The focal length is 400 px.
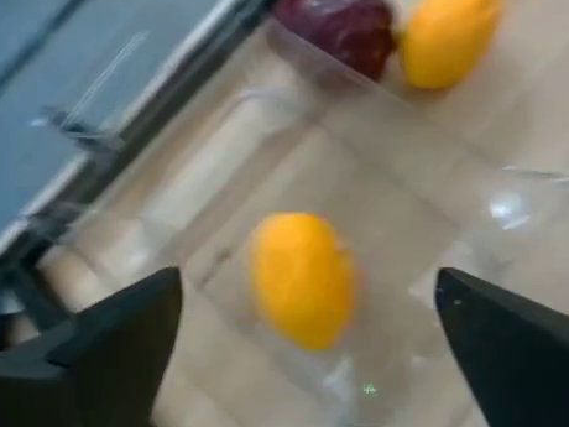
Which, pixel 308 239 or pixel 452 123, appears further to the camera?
pixel 452 123

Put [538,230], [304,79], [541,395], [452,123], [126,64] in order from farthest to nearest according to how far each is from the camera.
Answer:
[126,64], [304,79], [452,123], [538,230], [541,395]

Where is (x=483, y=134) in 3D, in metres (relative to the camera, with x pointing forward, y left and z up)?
(0.273, -0.134, 0.054)

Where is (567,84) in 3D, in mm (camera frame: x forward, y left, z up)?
(268, -188, 86)

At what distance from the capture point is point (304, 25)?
0.832 ft

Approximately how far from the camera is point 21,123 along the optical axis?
1327mm

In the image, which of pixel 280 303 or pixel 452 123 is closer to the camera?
pixel 280 303

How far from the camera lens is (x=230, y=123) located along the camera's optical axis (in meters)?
0.32

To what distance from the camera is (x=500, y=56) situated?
0.926 ft

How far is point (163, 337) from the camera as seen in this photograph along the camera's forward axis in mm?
91

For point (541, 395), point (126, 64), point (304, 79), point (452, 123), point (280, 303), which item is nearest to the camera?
point (541, 395)

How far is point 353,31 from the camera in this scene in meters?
0.25

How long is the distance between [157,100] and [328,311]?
218 mm

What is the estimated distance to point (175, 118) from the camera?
12.88 inches

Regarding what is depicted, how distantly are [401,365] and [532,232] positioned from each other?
11.8cm

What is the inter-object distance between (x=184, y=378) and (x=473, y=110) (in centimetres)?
27.4

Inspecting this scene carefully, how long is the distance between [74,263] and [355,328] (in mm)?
227

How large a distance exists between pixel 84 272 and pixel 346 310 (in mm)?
215

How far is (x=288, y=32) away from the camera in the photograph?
261mm

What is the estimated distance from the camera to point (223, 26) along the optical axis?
1.070 ft

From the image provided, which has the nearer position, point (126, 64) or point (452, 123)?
point (452, 123)

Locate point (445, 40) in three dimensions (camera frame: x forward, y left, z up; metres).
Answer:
(0.244, -0.097, 0.105)
